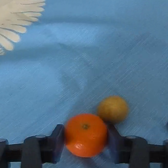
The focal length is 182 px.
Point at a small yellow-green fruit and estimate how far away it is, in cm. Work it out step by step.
Position in the image: (112, 109)
Opposite edges: (99, 102), (127, 116)
Size in pixels = sqrt((127 - 99)^2 + (116 - 102)^2) = 31 px
True size ≈ 2.7 cm
Distance = focal length * true size / size in pixels = 182 * 2.7 / 31 = 15.9 cm
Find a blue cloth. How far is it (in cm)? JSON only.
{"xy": [115, 43], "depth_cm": 20.8}
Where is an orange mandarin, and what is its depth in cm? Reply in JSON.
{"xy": [86, 134], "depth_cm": 12.7}
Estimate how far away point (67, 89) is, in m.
0.180
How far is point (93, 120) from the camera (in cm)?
13.6
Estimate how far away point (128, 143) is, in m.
0.101
